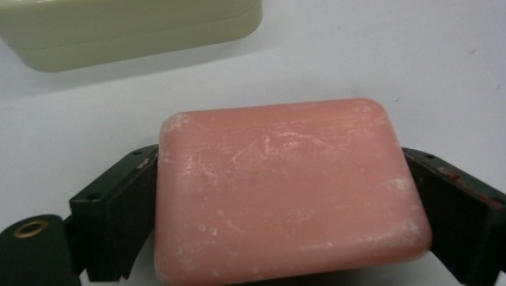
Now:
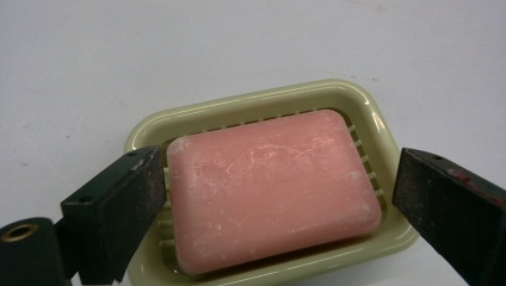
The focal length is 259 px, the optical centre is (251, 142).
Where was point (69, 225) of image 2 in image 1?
on the gripper
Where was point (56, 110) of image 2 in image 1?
out of view
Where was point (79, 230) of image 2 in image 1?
on the gripper
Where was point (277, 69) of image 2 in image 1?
out of view
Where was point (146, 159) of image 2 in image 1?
on the gripper
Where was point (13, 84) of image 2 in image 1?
out of view
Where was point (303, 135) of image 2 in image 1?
moved
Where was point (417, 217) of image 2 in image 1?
on the gripper
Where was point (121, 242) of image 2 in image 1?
on the gripper
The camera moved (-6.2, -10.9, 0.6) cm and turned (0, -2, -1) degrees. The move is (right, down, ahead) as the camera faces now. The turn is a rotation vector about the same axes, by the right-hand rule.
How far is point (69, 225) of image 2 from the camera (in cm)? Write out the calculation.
Same point in image 1: it moves with the camera, so can't triangulate
Depth by eye ~ 5.8 cm
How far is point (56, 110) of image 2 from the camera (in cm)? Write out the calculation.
Same point in image 1: out of view, so can't triangulate
Depth by eye ~ 16.2 cm
